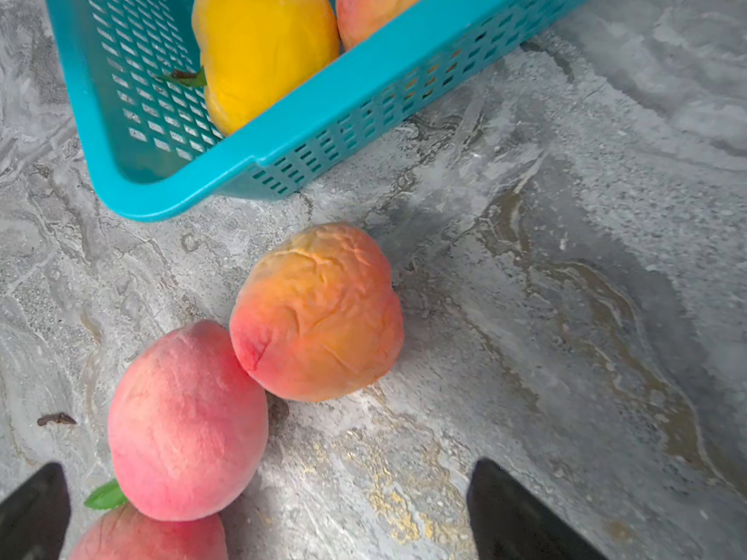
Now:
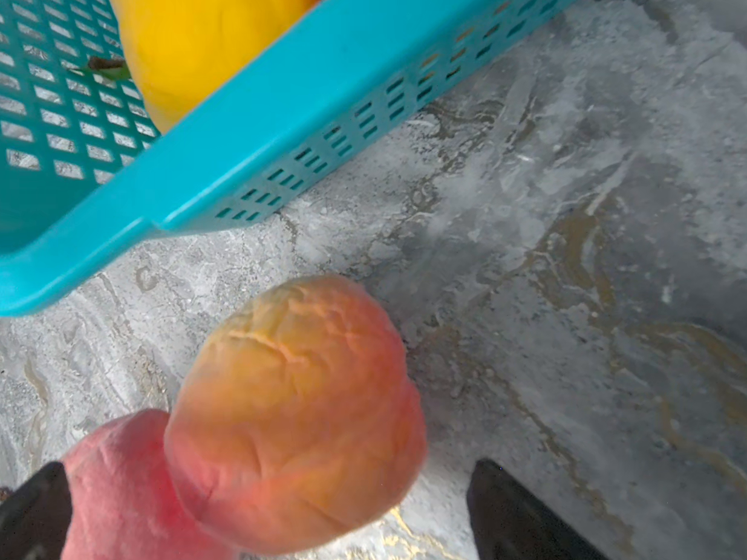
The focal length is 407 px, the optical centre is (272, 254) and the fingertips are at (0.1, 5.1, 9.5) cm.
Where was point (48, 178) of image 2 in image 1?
[152, 147]
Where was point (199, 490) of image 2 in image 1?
[257, 346]
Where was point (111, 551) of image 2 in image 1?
[193, 393]
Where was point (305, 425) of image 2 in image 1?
[329, 300]
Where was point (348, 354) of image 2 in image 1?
[355, 260]
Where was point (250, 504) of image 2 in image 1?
[291, 353]
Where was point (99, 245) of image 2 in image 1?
[219, 178]
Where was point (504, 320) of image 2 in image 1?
[459, 264]
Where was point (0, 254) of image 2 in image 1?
[142, 183]
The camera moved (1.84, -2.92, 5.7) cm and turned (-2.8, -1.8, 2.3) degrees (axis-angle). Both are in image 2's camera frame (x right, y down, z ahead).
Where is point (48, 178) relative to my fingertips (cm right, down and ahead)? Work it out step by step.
In image 1: (152, 147)
Lens distortion: small
Without the rotation = (152, 147) rotated by (2.8, 1.8, -2.3) degrees = (160, 131)
Shift in x = 160 - 48 = 112 px
Pixels from centre = 160 - 272 = -112 px
Depth = (focal length × move right - pixels from centre × move ahead) / shift = (407 × 1.84 - (-112) × 5.7) / 112 = (748.88 - (-638.4)) / 112 = 1387.28 / 112 = 12.4 cm
Right of the camera = (x - centre x) × depth / focal length = (48 - 272) × 12.4 / 407 = -6.8 cm
Down from the camera = (y - centre y) × depth / focal length = (178 - 254) × 12.4 / 407 = -2.3 cm
Offset = (right, down, depth) - fingertips = (-6.8, -2.3, 12.4) - (0.1, 5.1, 9.5) = (-6.9, -7.4, 2.9) cm
Is that point where the fingertips would close? no
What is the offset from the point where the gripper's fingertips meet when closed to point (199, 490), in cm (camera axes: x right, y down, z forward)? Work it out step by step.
In image 1: (257, 346)
Lens distortion: small
Without the rotation = (257, 346) rotated by (2.8, 1.8, -2.3) degrees = (273, 326)
Shift in y = 326 - 490 = -164 px
Pixels from centre = 326 - 254 = 72 px
Depth = (focal length × move down - pixels from centre × move ahead) / shift = (407 × (-2.92) - 72 × 5.7) / (-164) = (-1188.44 - 410.4) / (-164) = -1598.84 / (-164) = 9.7 cm
Right of the camera ≈ -1.7 cm
Down from the camera ≈ 5.3 cm
Offset = (right, down, depth) - fingertips = (-1.7, 5.3, 9.7) - (0.1, 5.1, 9.5) = (-1.8, 0.2, 0.2) cm
Is that point where the fingertips would close? yes
